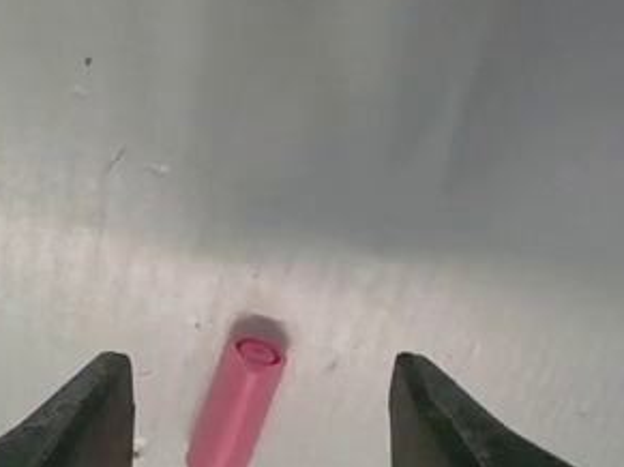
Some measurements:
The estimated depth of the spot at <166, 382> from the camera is 0.18 m.
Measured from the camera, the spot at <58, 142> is 0.17 m away.
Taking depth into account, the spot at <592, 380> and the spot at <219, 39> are 0.10 m apart.
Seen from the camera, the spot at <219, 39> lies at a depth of 0.16 m.
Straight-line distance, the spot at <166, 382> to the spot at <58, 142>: 0.05 m.
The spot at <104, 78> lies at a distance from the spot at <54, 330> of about 0.05 m.
